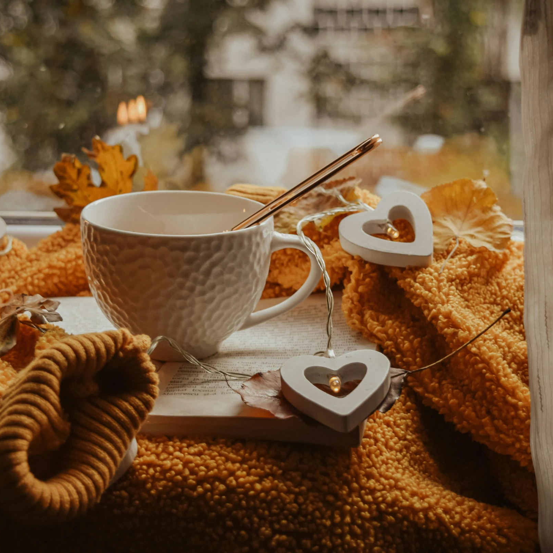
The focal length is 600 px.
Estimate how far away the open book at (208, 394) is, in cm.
50.1
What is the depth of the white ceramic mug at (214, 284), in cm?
47.6
